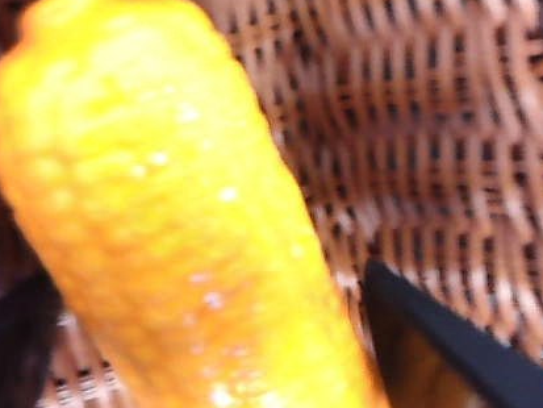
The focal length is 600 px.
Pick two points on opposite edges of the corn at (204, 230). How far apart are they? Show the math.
Real span ≈ 4.4 cm
Opposite edges: (63, 297), (297, 188)
Span in the image = √((297 - 63)² + (297 - 188)²) = 258 px
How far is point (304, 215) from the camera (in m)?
0.11
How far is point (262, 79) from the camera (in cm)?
14.2
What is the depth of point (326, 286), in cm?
10.6
